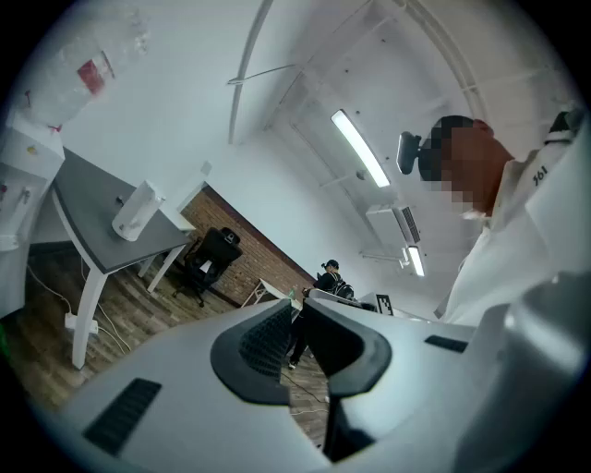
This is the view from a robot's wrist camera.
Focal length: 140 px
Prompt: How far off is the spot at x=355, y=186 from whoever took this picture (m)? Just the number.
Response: 2.58

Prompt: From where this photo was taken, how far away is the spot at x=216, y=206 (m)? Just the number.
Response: 2.18

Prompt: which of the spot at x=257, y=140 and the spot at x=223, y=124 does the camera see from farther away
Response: spot at x=257, y=140

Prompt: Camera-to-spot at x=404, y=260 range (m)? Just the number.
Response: 2.61

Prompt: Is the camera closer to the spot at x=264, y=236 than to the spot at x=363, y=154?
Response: no

